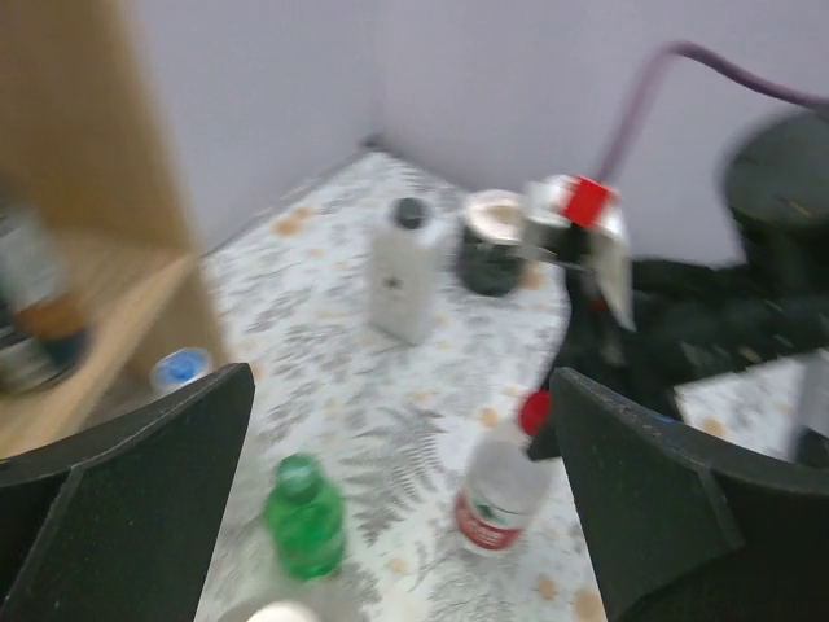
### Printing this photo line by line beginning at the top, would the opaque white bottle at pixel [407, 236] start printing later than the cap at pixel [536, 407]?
no

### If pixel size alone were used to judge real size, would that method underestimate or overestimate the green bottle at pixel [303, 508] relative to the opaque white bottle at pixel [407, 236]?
overestimate

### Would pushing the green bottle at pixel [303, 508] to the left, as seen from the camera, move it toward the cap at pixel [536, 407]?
no

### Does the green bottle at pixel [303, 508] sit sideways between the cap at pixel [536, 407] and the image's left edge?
yes

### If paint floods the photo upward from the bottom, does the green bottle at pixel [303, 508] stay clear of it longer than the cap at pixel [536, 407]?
no

